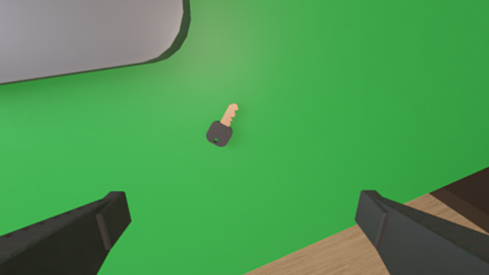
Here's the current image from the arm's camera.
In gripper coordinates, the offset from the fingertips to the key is 1 in left, 0 in up and 3 in forward.
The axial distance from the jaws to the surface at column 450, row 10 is 4 in.
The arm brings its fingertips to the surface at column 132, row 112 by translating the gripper 4 in left, 1 in up and 4 in forward.
